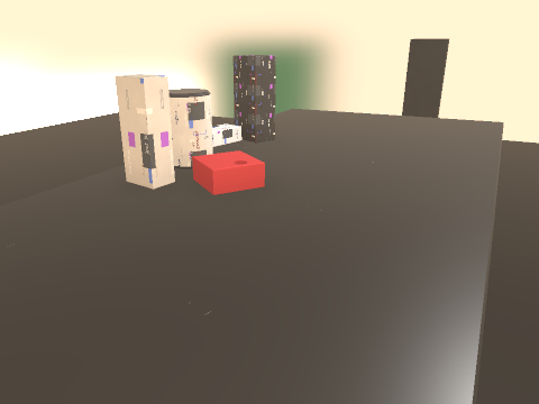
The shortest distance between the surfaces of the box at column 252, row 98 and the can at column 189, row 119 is 13.4 cm.
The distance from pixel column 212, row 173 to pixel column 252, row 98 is 30.3 cm.
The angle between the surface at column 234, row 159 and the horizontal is 2°.
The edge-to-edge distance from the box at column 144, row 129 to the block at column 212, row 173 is 2.6 cm.
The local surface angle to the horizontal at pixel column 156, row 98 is 90°.
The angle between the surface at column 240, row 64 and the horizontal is 90°.
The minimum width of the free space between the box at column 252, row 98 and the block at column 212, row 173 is 19.0 cm.
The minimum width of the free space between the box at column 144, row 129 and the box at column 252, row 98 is 25.2 cm.
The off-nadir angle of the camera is 70°.
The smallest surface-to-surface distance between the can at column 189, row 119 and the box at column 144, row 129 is 4.4 cm.
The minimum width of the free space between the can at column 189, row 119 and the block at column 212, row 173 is 4.6 cm.
